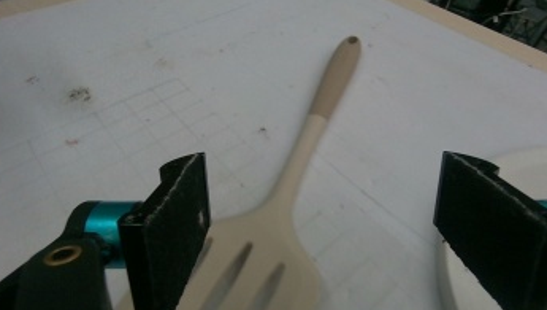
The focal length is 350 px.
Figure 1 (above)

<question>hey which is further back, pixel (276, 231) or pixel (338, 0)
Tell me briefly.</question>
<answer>The farther one is pixel (338, 0).</answer>
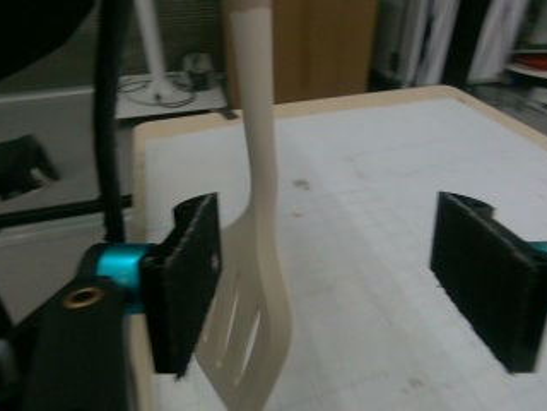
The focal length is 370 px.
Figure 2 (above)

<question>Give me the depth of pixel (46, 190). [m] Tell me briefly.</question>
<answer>Close to 1.541 m.</answer>
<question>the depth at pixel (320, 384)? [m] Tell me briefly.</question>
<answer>I'd estimate 0.236 m.</answer>
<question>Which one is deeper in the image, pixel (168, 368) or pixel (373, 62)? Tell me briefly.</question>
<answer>Pixel (373, 62) is deeper.</answer>
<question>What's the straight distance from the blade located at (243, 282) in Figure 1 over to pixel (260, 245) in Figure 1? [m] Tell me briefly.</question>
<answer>I'd say 0.023 m.</answer>
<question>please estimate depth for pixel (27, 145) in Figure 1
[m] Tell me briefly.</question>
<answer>0.249 m, roughly.</answer>
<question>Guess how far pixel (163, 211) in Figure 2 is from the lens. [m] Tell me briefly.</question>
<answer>0.384 m or so.</answer>
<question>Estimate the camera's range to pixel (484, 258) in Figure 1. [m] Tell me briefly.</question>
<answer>Roughly 0.077 m from the viewpoint.</answer>
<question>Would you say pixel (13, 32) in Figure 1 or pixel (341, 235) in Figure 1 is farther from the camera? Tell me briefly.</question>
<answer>That's pixel (13, 32) in Figure 1.</answer>
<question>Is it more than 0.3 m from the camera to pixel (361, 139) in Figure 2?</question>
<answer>Yes.</answer>
